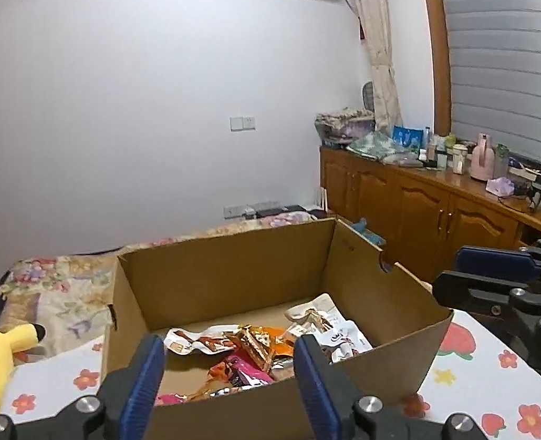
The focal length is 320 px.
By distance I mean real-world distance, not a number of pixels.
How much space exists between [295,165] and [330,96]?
23.30 inches

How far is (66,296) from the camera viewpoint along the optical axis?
3.048 feet

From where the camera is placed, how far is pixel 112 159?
1777 mm

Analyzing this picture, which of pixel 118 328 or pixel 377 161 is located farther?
pixel 377 161

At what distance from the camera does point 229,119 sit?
2.016 meters

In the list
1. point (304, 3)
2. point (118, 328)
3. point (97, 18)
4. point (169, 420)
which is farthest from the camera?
point (304, 3)

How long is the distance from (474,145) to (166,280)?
1.805m

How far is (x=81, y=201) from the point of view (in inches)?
69.52

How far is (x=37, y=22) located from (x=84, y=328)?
5.943 ft

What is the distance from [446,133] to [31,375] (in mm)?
2158

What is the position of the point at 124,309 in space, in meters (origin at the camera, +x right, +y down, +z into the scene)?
(-0.155, 0.093, 0.308)

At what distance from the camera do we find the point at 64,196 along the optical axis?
67.16 inches

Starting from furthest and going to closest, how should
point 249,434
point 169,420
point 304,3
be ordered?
point 304,3, point 249,434, point 169,420

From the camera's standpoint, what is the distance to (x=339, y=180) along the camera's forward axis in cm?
220.0

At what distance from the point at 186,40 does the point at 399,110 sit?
1.441m

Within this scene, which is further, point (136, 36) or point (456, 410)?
point (136, 36)

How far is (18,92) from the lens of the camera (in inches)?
54.22

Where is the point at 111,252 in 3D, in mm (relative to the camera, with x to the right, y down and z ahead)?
(-682, 127, 1267)

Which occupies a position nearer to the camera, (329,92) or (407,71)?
(407,71)

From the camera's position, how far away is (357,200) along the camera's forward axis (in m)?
2.049

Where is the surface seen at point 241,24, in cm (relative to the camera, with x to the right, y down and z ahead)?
(-14.7, -128.2, 183.2)

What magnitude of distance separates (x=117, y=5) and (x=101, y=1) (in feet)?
0.358

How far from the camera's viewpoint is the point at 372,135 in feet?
6.510
